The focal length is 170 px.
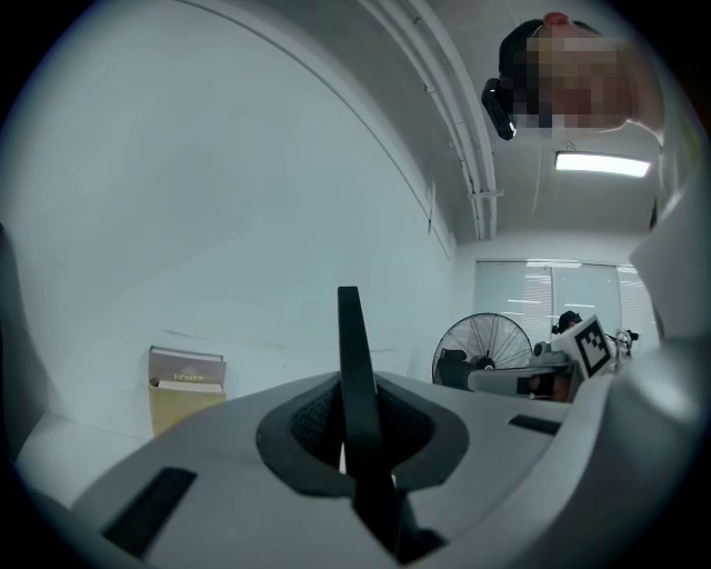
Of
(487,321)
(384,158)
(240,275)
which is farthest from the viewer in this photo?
(487,321)

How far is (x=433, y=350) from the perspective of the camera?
1.640m

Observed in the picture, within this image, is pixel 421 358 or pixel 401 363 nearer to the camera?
pixel 401 363

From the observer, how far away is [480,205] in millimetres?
1601

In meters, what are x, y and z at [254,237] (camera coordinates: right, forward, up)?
(-0.263, 0.397, 0.128)

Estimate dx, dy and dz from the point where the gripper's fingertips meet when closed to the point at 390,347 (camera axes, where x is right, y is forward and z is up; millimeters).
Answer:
(201, 825, -308)

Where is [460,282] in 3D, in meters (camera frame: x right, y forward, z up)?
(1.573, 2.255, 0.041)

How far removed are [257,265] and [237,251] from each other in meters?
0.062

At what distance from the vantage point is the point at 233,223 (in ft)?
1.156

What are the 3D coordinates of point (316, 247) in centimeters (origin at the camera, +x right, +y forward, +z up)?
(-12.9, 54.5, 12.8)

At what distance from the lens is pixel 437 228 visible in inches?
61.20

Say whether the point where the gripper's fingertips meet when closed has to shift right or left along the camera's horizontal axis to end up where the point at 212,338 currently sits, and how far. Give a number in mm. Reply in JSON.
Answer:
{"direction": "left", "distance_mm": 347}

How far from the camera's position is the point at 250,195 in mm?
374

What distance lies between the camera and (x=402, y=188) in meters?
0.998

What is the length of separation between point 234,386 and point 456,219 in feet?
10.338

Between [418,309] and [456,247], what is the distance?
174.9 centimetres

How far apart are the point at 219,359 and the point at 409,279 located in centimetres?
105.0

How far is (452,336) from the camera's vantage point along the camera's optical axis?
3.793ft

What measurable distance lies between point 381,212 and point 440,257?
1.145 metres

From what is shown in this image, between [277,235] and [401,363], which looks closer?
[277,235]

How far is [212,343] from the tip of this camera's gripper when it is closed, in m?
0.416

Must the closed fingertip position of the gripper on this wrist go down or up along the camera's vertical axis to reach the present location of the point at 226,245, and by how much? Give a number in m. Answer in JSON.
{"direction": "up", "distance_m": 0.152}

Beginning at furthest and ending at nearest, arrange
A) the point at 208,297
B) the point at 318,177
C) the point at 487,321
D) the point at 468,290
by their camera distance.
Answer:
the point at 468,290, the point at 487,321, the point at 318,177, the point at 208,297

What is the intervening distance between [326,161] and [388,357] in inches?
39.77

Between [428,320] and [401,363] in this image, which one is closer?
[401,363]

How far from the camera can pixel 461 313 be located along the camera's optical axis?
83.02 inches

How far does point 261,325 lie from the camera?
41.7cm
